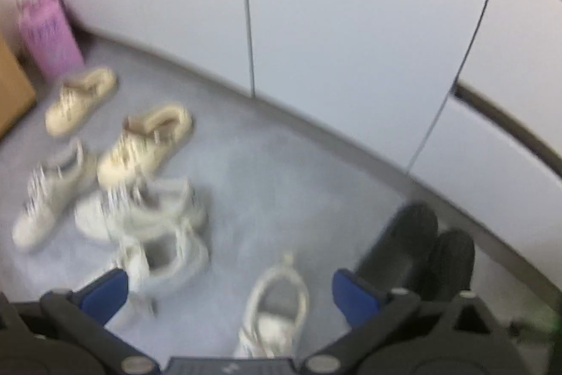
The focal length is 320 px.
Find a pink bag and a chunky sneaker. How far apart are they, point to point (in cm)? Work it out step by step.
Pink bag: pixel (44, 26), depth ≈ 78.0 cm
Chunky sneaker: pixel (276, 310), depth ≈ 48.6 cm
Difference across the image ≈ 101.0 cm
Depth difference = 78.0 - 48.6 = 29.4 cm
Distance = √(difference across the image² + depth difference²) = √(101.0² + 29.4²) = 105.2 cm
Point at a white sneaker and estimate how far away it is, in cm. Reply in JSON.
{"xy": [65, 176], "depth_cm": 56.8}
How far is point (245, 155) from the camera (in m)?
0.62
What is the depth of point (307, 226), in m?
0.55
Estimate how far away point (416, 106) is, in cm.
41.2
